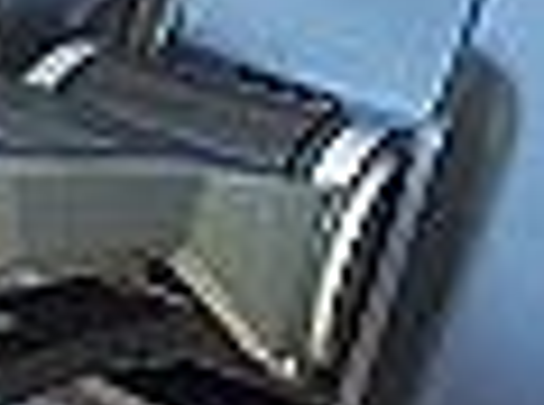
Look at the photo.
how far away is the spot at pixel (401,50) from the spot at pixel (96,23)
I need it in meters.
0.171 m
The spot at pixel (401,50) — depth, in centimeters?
44.6 cm
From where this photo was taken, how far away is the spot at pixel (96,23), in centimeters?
47.1 cm
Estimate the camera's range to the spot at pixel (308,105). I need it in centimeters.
36.8 cm
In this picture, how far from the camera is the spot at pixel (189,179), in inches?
10.3 in
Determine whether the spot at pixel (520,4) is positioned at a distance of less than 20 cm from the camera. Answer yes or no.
No
